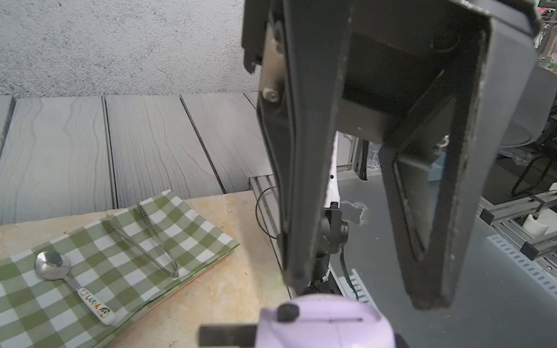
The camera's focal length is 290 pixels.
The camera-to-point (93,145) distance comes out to 620 mm.
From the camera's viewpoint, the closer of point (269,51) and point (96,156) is point (269,51).
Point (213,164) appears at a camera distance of 711 mm.
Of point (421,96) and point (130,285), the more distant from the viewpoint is point (130,285).
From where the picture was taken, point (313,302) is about 87 mm away.
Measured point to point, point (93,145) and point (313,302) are 652 mm apart.
